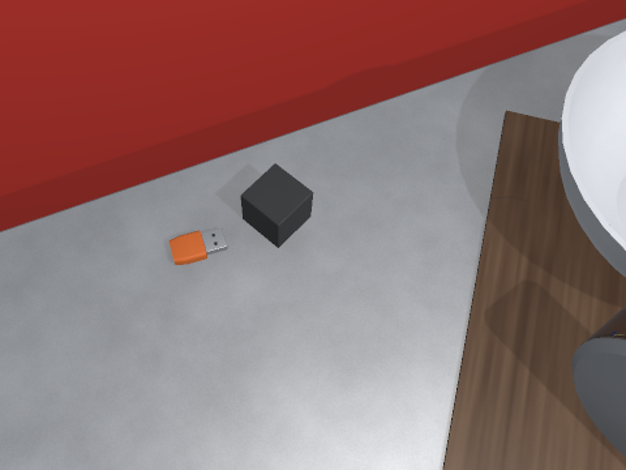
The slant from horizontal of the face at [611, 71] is 66°.
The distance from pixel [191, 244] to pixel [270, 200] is 5.0 centimetres.
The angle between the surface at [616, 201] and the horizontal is 8°.
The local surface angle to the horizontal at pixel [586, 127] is 52°.
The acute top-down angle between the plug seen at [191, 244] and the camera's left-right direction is 19°.
